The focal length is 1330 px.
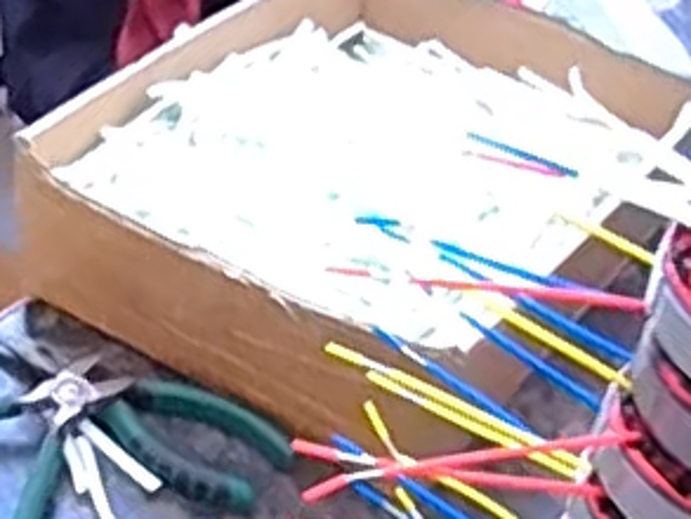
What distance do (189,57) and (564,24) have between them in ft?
0.756

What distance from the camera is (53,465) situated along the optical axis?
56.6 cm

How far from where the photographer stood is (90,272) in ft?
2.071

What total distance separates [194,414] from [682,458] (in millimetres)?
272

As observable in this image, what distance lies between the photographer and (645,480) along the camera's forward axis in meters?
0.399

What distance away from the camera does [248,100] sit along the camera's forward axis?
2.296 ft

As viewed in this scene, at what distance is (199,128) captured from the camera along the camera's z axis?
2.185ft

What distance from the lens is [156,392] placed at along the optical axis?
0.598 meters

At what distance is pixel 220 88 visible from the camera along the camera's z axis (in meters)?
0.706

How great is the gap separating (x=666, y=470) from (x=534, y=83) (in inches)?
17.47

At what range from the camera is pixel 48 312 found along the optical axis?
650 mm

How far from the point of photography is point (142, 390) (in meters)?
0.597

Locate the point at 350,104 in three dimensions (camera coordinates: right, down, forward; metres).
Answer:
(0.002, -0.084, 0.732)

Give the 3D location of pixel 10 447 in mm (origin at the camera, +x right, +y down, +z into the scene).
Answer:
(-148, 83, 575)

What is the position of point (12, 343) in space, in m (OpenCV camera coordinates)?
(-0.161, 0.040, 0.633)
